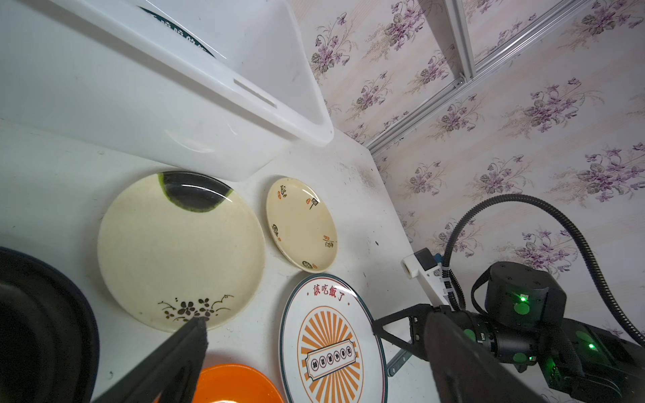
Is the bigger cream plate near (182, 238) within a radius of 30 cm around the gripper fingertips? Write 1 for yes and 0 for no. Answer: 1
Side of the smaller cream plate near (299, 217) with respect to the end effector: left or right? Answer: Left!
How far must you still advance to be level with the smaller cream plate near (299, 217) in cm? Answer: It's 26 cm.
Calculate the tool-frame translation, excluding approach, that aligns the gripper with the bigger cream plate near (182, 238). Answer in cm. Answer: You'd move 13 cm left and 5 cm down.
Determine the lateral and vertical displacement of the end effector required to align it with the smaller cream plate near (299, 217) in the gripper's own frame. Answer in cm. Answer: It's 3 cm left and 11 cm down.
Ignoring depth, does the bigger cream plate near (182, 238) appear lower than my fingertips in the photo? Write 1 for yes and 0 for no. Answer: 0.
